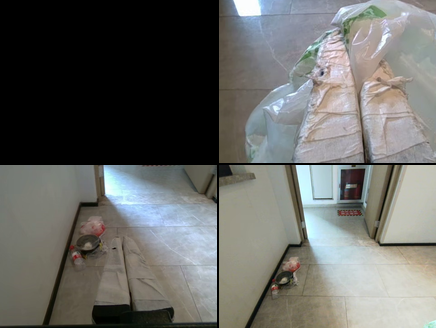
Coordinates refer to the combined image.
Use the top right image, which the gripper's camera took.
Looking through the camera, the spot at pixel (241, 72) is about 102cm away.
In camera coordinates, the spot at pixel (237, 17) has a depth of 122cm.
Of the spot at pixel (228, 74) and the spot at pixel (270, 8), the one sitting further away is the spot at pixel (270, 8).
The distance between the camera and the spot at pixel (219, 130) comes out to 88cm.
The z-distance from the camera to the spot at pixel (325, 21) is 116cm.
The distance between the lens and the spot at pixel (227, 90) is 97cm.
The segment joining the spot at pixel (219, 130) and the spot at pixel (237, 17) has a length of 56cm.
